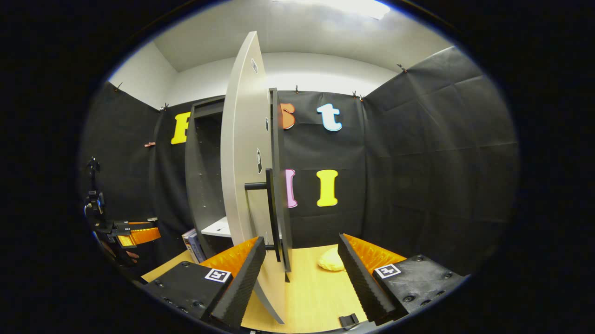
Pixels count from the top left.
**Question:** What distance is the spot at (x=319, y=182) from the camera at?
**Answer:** 39.5 inches

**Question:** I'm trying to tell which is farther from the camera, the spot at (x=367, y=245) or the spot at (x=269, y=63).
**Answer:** the spot at (x=269, y=63)

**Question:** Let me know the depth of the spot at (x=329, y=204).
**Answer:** 39.8 inches

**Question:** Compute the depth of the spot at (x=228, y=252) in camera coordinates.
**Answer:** 3.9 inches

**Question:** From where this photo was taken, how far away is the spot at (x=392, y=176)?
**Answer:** 32.8 inches

